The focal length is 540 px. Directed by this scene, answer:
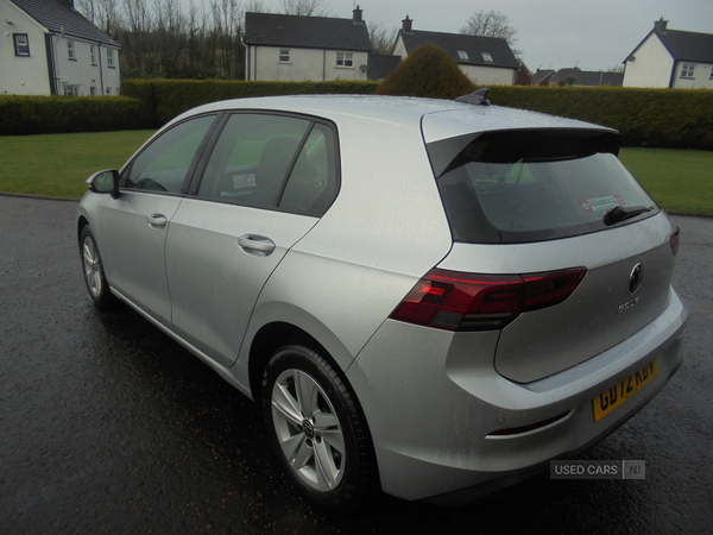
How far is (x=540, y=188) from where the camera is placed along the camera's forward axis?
2.10m

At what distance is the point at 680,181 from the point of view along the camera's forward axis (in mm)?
14125

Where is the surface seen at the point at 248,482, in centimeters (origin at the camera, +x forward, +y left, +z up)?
(253, 50, -100)

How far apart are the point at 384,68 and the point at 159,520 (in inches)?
2254

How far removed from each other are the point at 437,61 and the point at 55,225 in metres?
13.5

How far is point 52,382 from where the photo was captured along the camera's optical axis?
134 inches

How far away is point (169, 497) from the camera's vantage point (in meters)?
2.42

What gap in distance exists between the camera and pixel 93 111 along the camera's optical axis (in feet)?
93.4

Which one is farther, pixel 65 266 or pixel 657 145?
pixel 657 145

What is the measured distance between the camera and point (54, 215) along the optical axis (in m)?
8.63

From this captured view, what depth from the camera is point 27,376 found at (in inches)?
137

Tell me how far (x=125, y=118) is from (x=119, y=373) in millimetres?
30453

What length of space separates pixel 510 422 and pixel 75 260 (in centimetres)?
576

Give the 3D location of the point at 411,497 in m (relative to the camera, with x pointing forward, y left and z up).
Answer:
(1.97, -0.20, -0.84)

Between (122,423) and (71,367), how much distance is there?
905mm

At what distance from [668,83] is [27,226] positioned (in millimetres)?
64023

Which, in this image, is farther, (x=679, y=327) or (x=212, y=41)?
(x=212, y=41)

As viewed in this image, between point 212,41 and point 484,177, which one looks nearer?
point 484,177

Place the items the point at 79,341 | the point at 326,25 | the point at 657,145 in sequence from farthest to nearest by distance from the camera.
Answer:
the point at 326,25 > the point at 657,145 > the point at 79,341

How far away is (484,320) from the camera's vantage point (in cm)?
177

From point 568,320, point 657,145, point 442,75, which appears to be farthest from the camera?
point 657,145

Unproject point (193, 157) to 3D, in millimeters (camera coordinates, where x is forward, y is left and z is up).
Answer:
(3244, 978, 658)

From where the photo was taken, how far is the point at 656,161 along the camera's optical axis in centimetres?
1945
